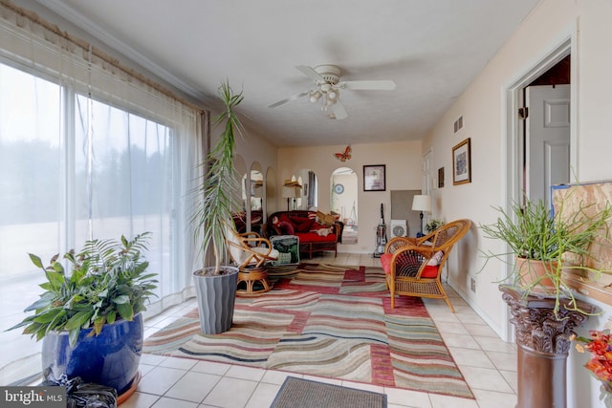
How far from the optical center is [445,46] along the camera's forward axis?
2.14m

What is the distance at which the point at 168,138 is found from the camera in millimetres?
2744

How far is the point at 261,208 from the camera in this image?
17.4 feet

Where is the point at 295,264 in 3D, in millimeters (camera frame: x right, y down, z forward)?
(-182, 1095, 4594)

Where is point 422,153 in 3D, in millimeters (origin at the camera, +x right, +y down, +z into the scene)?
(2522, -1100, 5488)

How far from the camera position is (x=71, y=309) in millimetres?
1366

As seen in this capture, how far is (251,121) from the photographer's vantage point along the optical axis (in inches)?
168

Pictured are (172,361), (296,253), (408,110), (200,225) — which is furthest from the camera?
(296,253)

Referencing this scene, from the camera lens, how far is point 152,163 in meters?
2.51

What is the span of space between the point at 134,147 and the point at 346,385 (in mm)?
2588

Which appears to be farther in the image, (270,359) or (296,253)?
(296,253)

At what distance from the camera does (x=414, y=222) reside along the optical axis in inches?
221

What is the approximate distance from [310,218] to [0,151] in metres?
4.72

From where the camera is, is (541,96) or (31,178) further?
(541,96)

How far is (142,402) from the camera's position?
1508 millimetres

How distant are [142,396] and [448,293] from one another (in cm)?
332

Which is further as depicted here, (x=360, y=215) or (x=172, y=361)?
(x=360, y=215)

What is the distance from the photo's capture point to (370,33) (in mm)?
1966

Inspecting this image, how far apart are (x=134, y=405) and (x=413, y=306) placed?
8.60ft

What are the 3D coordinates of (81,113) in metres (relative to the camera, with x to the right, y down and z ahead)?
(-1.68, -0.68, 1.89)

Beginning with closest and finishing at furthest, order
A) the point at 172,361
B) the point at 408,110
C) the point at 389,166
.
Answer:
the point at 172,361 → the point at 408,110 → the point at 389,166

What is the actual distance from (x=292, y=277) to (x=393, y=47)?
3.24 m

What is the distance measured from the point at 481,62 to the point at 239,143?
11.2 ft
